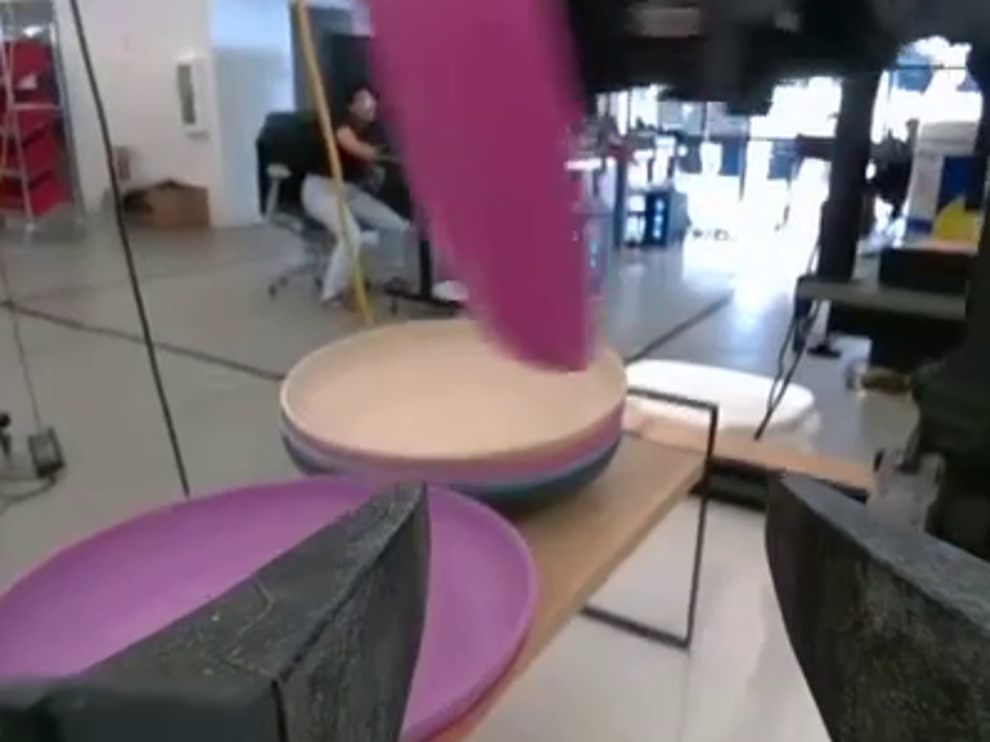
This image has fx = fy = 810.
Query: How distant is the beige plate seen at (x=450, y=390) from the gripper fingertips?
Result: The gap is 40.3 cm.
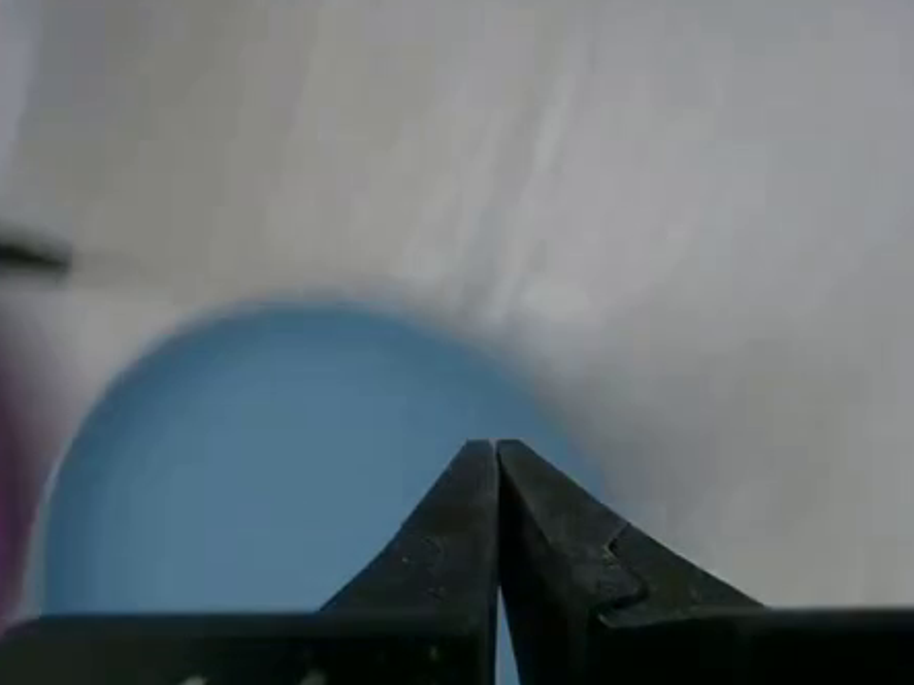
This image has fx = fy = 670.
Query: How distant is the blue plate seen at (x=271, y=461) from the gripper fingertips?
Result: The gap is 13.5 cm.
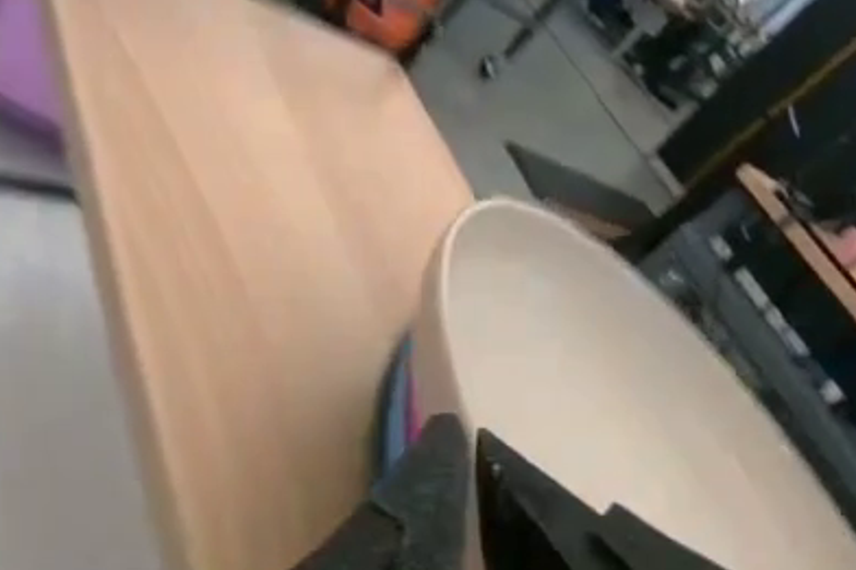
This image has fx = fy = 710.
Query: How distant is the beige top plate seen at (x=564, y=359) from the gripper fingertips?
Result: The gap is 13.8 cm.
